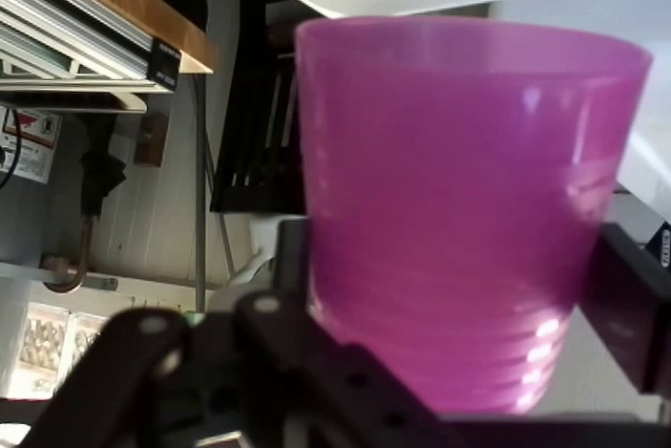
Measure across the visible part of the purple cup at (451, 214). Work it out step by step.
Physical size ≈ 6.0 cm
Edge pixels: (306, 197), (597, 232)
Apparent size = √((597 - 306)² + (232 - 197)²) = 293 px
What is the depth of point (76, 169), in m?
2.028
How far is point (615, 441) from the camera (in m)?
0.091
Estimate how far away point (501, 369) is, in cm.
14.5
